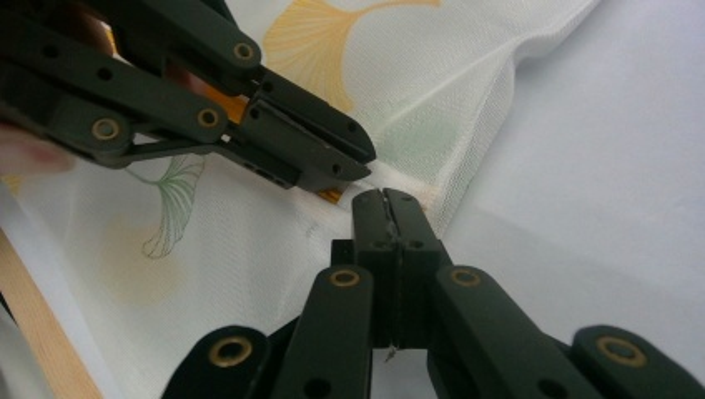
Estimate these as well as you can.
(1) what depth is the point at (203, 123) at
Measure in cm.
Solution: 8.8 centimeters
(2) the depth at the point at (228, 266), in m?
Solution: 0.129 meters
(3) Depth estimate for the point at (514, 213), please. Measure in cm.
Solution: 10.6 centimeters
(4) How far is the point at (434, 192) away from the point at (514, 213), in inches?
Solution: 1.0 inches
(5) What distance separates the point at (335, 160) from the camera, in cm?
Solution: 10.5 centimeters
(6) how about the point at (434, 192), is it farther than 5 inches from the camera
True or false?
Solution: false
